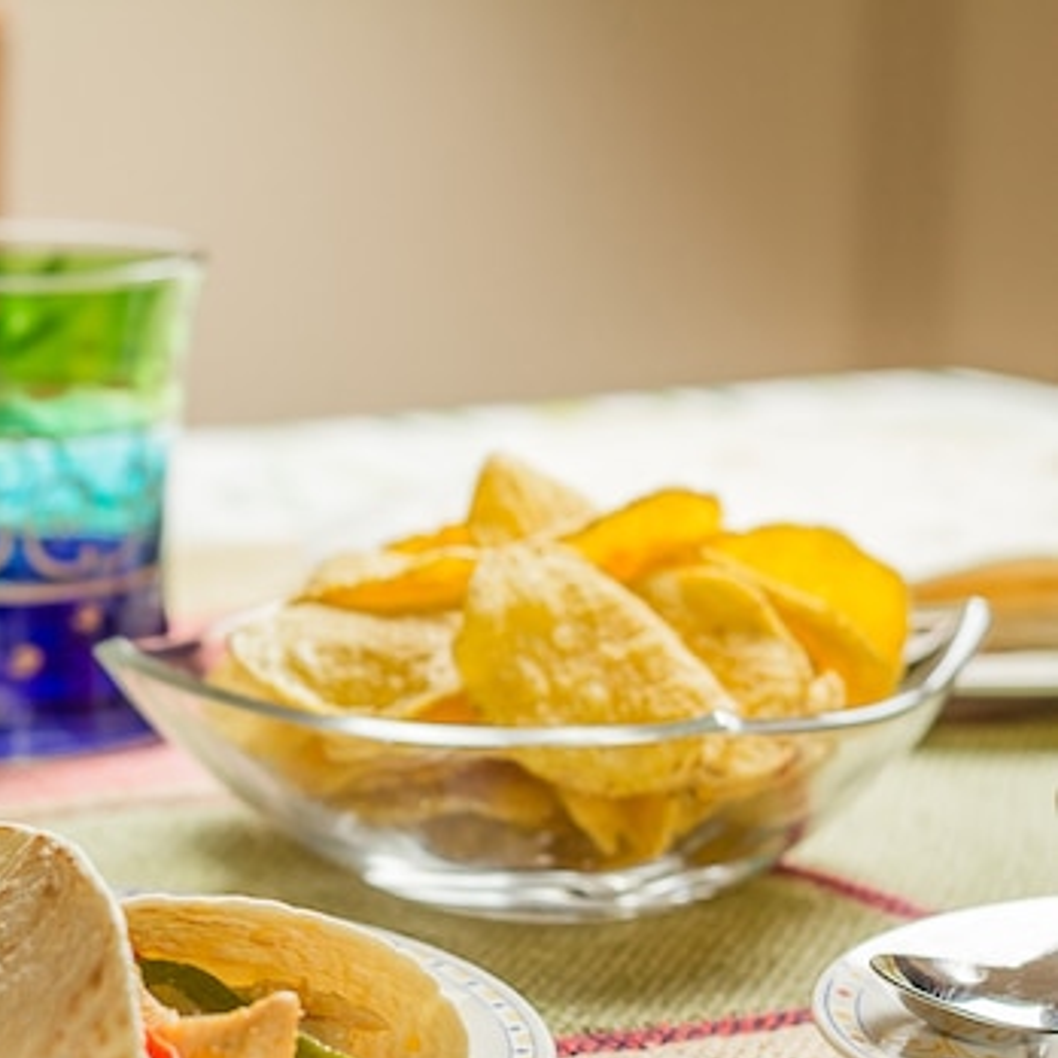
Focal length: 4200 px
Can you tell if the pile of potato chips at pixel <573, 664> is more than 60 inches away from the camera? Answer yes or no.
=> no
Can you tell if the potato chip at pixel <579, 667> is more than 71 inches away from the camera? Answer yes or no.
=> no
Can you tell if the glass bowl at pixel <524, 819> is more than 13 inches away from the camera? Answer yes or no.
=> yes
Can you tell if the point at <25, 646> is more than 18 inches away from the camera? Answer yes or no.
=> yes
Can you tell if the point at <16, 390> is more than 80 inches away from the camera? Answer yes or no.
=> no
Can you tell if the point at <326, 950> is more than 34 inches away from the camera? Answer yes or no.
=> no
